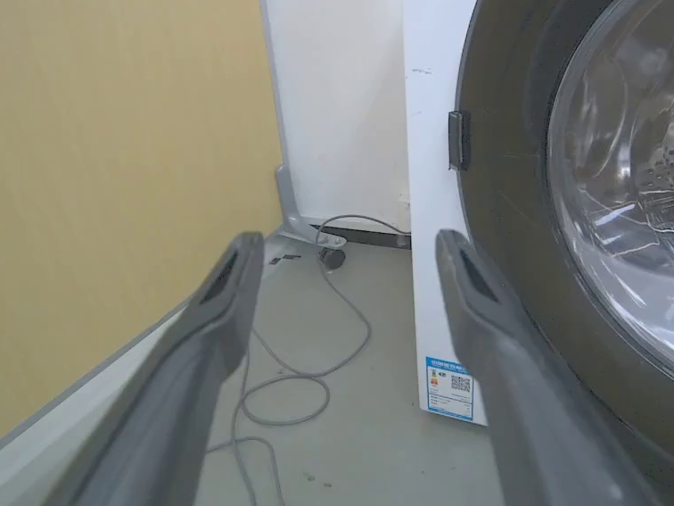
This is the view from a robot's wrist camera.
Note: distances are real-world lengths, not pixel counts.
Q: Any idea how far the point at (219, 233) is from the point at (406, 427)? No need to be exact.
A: Around 60 cm
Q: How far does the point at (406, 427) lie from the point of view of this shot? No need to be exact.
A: Around 72 cm
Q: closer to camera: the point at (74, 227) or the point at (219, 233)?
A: The point at (74, 227)
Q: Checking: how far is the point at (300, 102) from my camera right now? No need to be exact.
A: Around 112 cm
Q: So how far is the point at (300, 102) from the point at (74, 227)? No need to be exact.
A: Around 62 cm
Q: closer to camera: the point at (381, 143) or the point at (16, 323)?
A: The point at (16, 323)
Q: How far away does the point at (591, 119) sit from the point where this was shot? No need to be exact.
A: Around 42 cm
